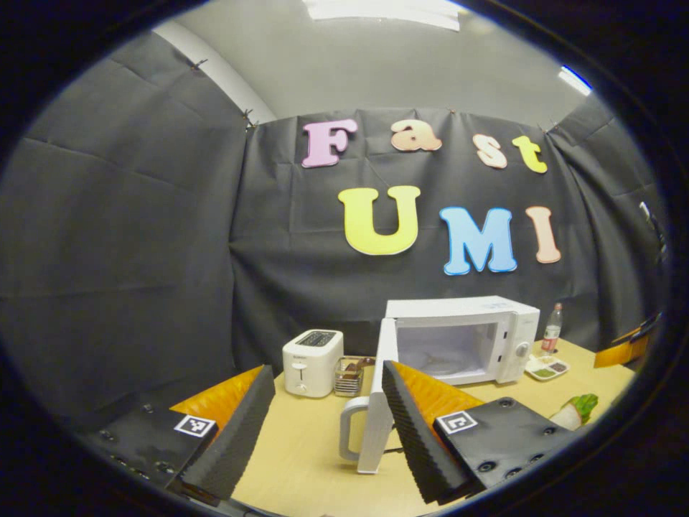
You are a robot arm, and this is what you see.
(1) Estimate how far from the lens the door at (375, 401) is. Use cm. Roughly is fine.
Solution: ~21 cm
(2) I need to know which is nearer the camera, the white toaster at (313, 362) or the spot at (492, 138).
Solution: the white toaster at (313, 362)
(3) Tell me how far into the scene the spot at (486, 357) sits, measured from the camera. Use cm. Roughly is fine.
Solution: ~51 cm
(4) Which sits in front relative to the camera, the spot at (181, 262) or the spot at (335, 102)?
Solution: the spot at (181, 262)
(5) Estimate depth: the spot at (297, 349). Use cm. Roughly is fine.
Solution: ~54 cm
